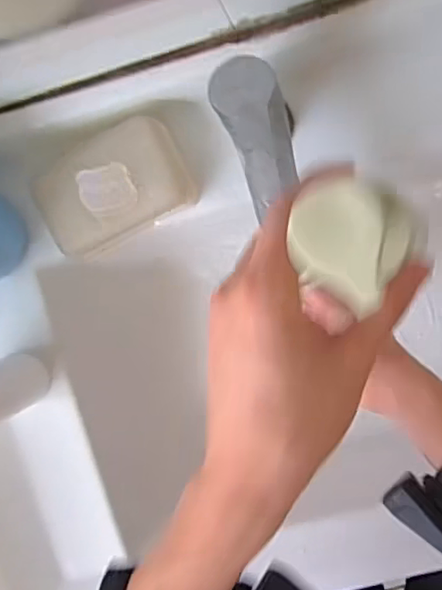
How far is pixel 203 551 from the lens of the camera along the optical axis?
0.265 metres

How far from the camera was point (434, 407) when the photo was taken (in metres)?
0.415

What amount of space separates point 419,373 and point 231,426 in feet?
0.688

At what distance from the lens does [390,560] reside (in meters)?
0.504

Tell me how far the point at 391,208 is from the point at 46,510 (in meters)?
0.455

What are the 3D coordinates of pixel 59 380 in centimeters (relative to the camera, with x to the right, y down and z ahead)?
(-13.9, 7.7, 57.1)

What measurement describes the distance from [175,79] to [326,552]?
41.2 cm

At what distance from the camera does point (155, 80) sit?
0.488m

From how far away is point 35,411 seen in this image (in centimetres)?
56.8

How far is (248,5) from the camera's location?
451 millimetres

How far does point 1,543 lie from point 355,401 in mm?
429

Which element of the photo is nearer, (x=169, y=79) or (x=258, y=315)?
(x=258, y=315)

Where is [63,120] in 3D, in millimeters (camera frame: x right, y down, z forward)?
(-119, -136, 506)

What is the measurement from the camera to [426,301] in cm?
61.8

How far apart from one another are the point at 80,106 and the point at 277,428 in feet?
1.121

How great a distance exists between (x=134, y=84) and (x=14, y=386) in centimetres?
26.9

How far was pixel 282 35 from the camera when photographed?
0.463 metres

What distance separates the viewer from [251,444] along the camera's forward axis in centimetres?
26.2

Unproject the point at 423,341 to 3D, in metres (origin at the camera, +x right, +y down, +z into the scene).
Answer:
(0.216, 0.049, 0.621)

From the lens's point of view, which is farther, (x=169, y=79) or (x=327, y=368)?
(x=169, y=79)
